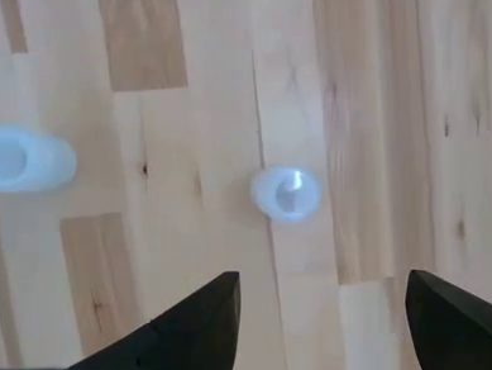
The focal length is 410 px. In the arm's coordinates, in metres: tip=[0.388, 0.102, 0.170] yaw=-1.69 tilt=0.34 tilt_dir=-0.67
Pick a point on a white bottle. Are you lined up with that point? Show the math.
White bottle: pixel (22, 161)
Going straight down, the gripper lands at: (253, 227)
Offset right in the image ≈ -0.119 m
Offset up in the image ≈ 0.039 m
Image right, in the arm's axes = (cos(yaw), sin(yaw)) = (cos(-1.69), sin(-1.69)) = (-0.119, -0.993)
Image up, in the arm's axes = (-sin(yaw), cos(yaw)) = (0.993, -0.119)
Move = offset right × image right + offset up × image up = -0.119 × (-0.119, -0.993) + 0.039 × (0.993, -0.119) = (0.053, 0.114) m
Target = tip + move = (0.388, 0.102) + (0.053, 0.114) = (0.441, 0.216) m
Length of the move = √(0.053² + 0.114²) = 0.126 m
Lined up (within 0.02 m)? 0.126 ≥ 0.02, so no
